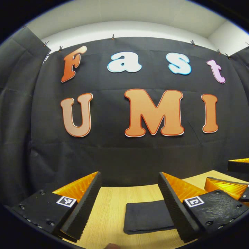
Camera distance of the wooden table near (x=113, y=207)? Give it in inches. 14.6 inches
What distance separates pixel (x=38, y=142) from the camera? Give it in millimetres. 640 millimetres
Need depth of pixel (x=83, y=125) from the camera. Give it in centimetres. 61.7 centimetres
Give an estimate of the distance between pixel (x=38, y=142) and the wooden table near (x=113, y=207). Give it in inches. 28.1 inches
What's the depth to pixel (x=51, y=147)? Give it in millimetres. 642 millimetres
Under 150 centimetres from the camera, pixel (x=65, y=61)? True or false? true
